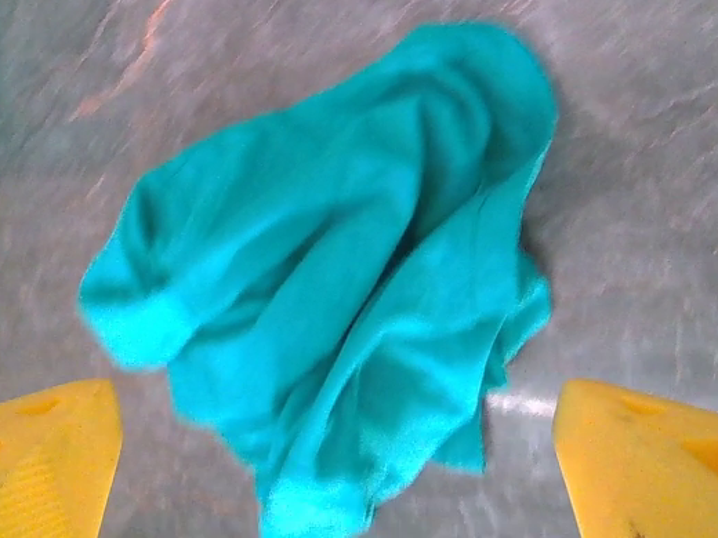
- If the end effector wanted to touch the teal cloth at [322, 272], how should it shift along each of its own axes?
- 6 mm to the left, 43 mm down and 107 mm forward
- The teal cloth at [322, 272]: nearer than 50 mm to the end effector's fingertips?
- nope
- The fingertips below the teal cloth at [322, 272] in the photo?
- yep
